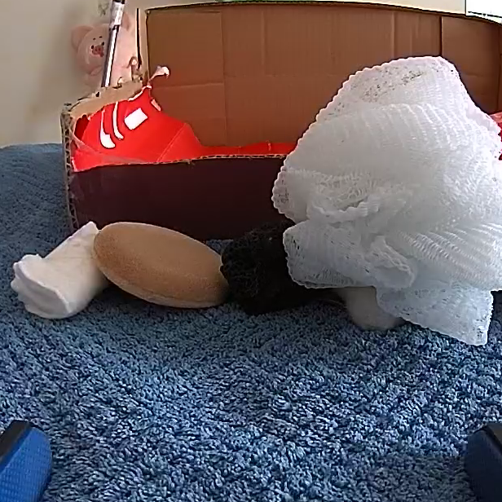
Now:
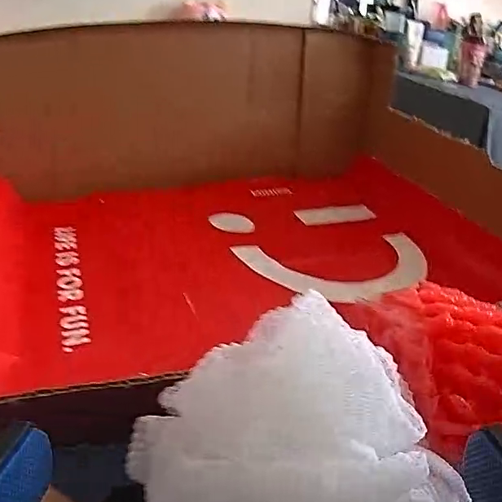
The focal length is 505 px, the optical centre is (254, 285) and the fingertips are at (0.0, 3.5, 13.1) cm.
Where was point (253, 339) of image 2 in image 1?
[367, 86]
